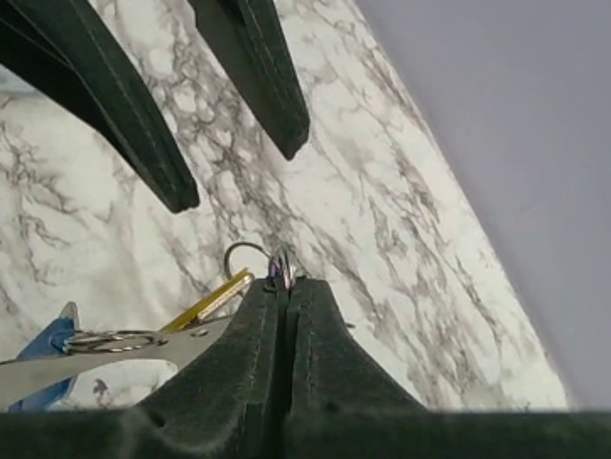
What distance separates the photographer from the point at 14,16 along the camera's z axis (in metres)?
0.14

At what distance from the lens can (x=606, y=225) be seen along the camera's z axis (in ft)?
2.21

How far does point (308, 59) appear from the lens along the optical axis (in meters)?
0.72

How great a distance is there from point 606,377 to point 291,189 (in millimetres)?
392

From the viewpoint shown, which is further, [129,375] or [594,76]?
[594,76]

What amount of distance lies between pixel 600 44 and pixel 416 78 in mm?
232

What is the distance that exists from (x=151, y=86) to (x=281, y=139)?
42.6 centimetres

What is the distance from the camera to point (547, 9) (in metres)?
0.70

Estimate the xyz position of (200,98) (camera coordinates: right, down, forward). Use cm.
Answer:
(-9.3, -11.6, 58.4)

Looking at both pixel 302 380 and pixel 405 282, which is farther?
pixel 405 282

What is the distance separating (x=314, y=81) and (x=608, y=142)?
12.27 inches

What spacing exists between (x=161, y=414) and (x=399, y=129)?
0.71 meters

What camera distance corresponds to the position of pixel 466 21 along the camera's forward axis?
76.7 centimetres

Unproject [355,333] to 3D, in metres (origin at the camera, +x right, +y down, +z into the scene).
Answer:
(0.042, 0.086, 0.555)

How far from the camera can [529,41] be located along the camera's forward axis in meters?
0.71

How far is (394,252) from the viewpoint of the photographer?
64.3cm

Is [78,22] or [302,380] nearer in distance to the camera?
[302,380]

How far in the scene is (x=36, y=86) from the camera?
16.4 centimetres

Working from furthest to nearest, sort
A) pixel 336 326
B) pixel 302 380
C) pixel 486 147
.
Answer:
pixel 486 147 → pixel 336 326 → pixel 302 380

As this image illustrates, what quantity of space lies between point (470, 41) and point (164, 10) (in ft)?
1.18

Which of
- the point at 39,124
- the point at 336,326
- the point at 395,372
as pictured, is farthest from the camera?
the point at 395,372

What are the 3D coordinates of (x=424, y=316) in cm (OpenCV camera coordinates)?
(11.2, 8.1, 62.1)

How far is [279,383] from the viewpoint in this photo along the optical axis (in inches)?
3.53
